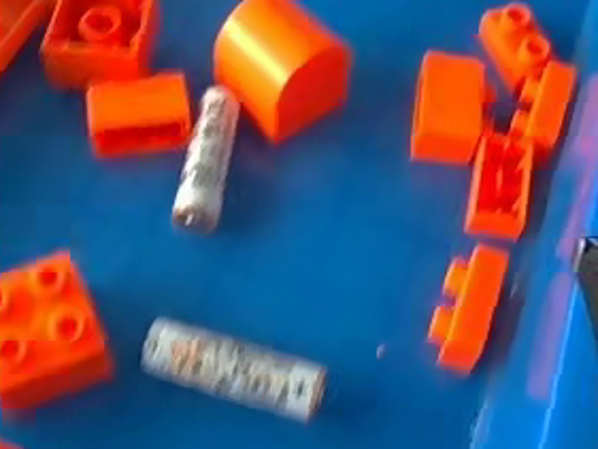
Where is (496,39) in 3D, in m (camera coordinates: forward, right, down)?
(0.277, 0.062, -0.059)

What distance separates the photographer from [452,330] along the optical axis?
0.704ft

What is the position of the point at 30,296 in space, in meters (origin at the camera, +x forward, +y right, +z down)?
(0.208, -0.068, 0.018)

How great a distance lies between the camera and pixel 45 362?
199 millimetres

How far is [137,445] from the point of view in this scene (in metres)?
0.205

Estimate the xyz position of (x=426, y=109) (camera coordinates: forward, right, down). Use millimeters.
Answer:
(252, 37, -33)

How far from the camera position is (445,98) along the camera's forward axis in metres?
0.254

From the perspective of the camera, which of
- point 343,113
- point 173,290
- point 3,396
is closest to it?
point 3,396

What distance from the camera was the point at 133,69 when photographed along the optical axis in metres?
0.255

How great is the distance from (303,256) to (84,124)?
0.270 ft

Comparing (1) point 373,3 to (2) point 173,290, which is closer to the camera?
(2) point 173,290

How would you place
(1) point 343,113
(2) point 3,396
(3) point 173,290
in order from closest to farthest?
(2) point 3,396 → (3) point 173,290 → (1) point 343,113

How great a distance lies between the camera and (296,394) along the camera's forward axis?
20.4 centimetres

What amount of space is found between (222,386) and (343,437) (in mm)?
33

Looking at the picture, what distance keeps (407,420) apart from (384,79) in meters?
0.115

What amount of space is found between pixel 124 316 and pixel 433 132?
0.103 m

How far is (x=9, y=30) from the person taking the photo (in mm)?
269

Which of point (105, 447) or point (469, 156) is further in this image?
point (469, 156)

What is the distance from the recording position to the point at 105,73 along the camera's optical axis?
0.257m

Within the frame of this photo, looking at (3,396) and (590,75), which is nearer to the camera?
(3,396)

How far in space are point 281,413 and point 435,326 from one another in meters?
0.045

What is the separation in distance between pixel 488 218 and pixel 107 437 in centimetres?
11.7

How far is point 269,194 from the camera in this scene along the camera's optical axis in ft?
0.819
